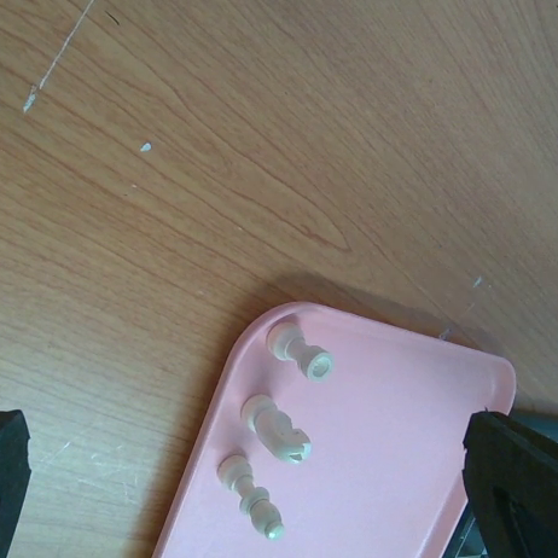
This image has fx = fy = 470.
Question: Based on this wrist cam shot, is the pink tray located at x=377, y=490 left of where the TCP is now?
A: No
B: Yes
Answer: A

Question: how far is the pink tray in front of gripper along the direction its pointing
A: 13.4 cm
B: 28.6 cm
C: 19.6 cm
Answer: A

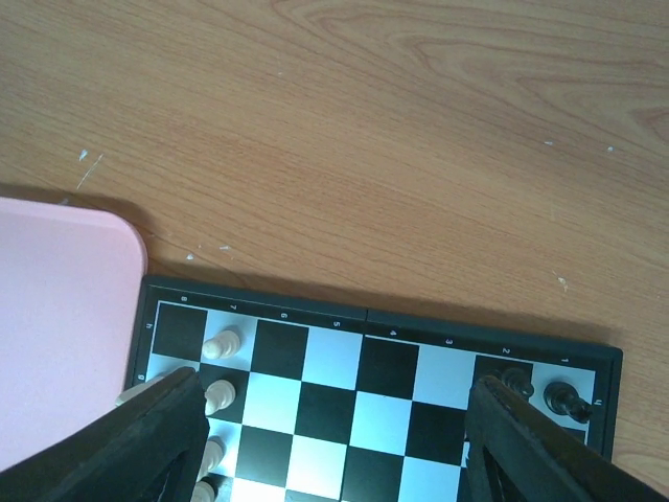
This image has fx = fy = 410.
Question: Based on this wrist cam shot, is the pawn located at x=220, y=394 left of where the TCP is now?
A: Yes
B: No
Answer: A

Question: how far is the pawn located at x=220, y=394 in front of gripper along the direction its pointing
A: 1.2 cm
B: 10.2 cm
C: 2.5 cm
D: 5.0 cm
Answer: B

